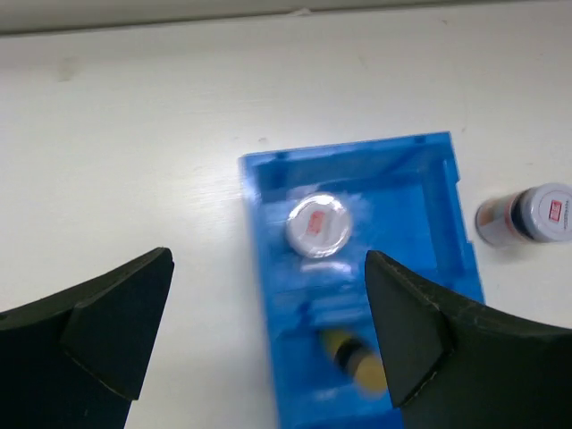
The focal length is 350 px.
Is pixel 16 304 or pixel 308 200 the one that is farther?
pixel 16 304

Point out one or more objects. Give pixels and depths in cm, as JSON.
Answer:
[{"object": "binned jar", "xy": [316, 225], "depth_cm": 33.9}]

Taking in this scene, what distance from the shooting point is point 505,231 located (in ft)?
1.310

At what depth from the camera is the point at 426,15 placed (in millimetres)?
489

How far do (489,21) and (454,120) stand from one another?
0.530 ft

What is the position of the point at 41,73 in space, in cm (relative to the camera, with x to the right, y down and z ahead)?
(-30.8, -18.7, 45.0)

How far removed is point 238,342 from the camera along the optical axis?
416 mm

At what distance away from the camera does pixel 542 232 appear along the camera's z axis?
1.165 feet

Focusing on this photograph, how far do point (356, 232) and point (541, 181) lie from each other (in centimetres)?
26.1

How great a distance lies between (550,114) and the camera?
0.475 m

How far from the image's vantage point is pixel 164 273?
14.2 centimetres

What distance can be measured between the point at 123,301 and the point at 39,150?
1.411 feet

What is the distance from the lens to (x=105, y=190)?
0.432m

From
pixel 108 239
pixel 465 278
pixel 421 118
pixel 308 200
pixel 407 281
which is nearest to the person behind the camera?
pixel 407 281

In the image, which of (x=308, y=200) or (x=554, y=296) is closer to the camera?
(x=308, y=200)

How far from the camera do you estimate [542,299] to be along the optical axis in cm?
43.9

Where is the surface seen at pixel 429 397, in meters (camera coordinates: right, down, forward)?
(0.036, 0.043, 0.084)

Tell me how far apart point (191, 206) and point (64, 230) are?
156mm
